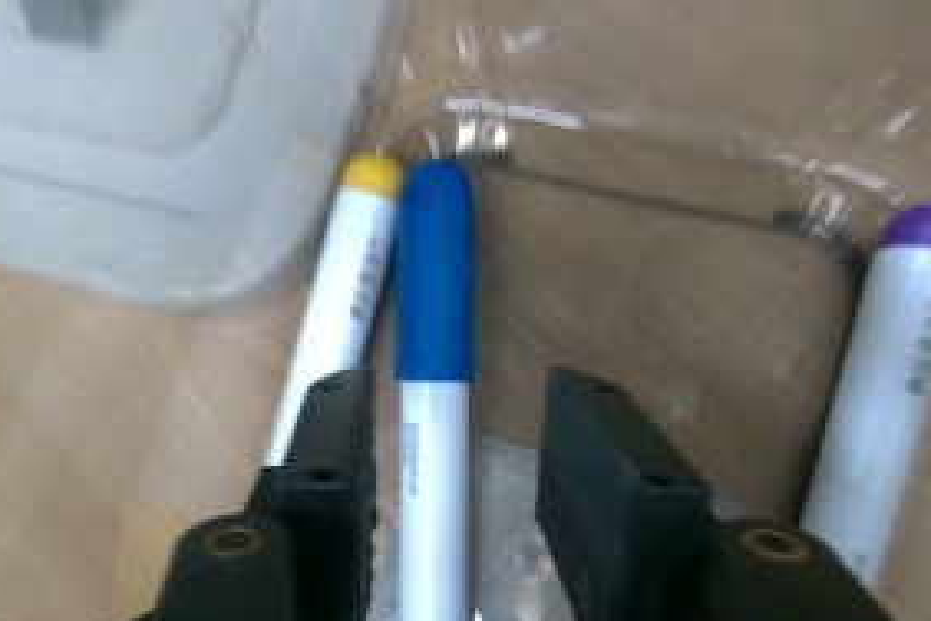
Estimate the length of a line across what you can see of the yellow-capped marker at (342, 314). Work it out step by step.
Actual size ≈ 1.6 cm
Endpoints: (304, 305), (372, 322)
Apparent size = √((372 - 304)² + (322 - 305)²) = 70 px
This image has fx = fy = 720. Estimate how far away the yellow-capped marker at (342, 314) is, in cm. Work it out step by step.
Distance from the camera = focal length × actual size / apparent size = 720 × 1.6 / 70 = 16.5 cm
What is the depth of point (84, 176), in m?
0.186
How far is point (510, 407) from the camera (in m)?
0.165
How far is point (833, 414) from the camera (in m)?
0.139
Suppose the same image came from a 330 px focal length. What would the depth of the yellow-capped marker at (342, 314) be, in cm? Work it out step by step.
Distance from the camera = focal length × actual size / apparent size = 330 × 1.6 / 70 = 7.5 cm
